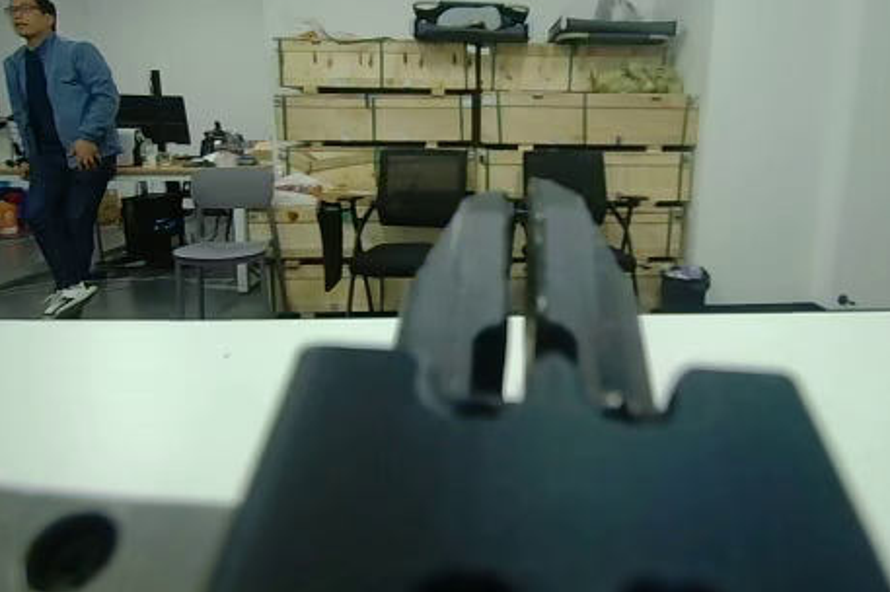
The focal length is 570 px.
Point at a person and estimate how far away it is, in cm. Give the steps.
Location: (61, 172)
Opposite edges: (25, 154), (117, 140)
Size in pixels = sqrt((117 - 25)^2 + (154 - 140)^2) = 93 px
Real size: about 46.5 cm
Distance from the camera = focal length * real size / size in pixels = 570 * 46.5 / 93 = 285.0 cm
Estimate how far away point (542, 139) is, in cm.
307.2
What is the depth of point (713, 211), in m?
2.855
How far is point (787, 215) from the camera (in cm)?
285.5
